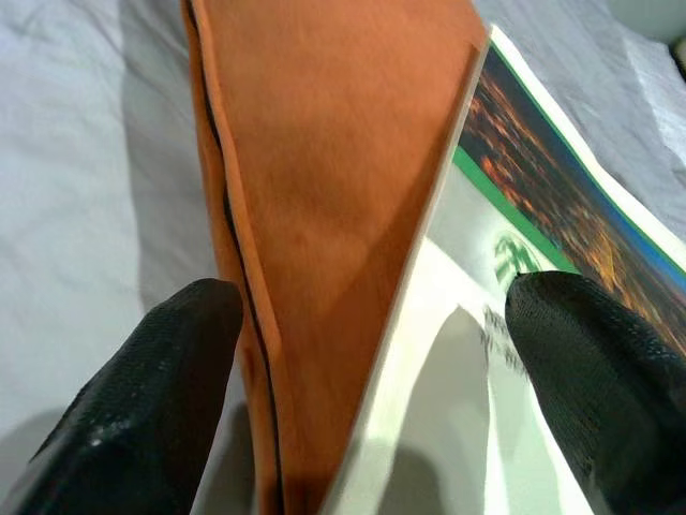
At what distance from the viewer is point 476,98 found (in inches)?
6.71

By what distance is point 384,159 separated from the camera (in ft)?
0.49

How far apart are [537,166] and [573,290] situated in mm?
114

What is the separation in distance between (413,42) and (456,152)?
0.08m

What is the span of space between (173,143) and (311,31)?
82 millimetres

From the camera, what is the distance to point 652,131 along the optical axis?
67.1cm

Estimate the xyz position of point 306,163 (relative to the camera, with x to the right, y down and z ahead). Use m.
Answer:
(-0.014, -0.031, 0.145)

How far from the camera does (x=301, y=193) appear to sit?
5.54 inches

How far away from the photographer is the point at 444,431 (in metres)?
0.10

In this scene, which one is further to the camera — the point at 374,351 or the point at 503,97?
the point at 503,97

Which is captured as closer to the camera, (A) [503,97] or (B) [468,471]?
(B) [468,471]

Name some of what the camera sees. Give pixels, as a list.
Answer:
- booklet [500,324]

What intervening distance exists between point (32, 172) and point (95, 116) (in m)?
0.04

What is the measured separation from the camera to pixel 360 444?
0.09 m

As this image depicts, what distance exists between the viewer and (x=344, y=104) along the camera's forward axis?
15.8 cm

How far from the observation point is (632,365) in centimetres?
6.3

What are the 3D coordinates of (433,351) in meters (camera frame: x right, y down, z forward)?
(0.021, 0.023, 0.105)

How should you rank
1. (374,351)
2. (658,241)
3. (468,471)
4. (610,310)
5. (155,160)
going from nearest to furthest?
(610,310), (468,471), (374,351), (155,160), (658,241)
